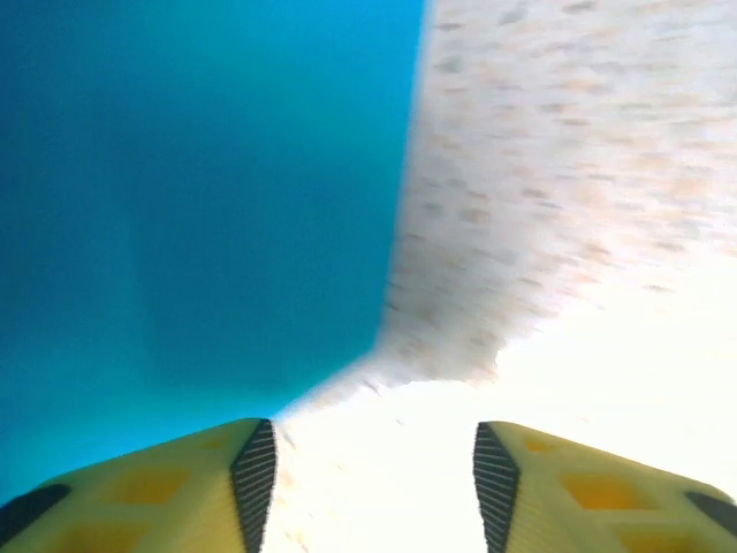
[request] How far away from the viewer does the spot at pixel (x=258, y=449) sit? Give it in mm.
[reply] The spot at pixel (x=258, y=449) has a depth from the camera of 82 mm.
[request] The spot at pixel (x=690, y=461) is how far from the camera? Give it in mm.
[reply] The depth of the spot at pixel (x=690, y=461) is 120 mm.
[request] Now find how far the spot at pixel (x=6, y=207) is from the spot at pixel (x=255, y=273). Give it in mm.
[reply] Taking depth into account, the spot at pixel (x=255, y=273) and the spot at pixel (x=6, y=207) are 58 mm apart.
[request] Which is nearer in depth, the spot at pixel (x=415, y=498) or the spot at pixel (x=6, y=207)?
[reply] Of the spot at pixel (x=415, y=498) and the spot at pixel (x=6, y=207), nearest the camera position is the spot at pixel (x=6, y=207).
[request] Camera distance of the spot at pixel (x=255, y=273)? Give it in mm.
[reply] In this image, the depth of the spot at pixel (x=255, y=273) is roughly 104 mm.
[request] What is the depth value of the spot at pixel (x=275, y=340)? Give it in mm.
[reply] The camera is separated from the spot at pixel (x=275, y=340) by 108 mm.
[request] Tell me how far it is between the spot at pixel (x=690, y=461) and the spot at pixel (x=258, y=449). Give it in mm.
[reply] The spot at pixel (x=690, y=461) and the spot at pixel (x=258, y=449) sit about 116 mm from each other.
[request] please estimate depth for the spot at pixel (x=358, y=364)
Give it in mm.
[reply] Along the camera's viewing axis, the spot at pixel (x=358, y=364) is 111 mm out.
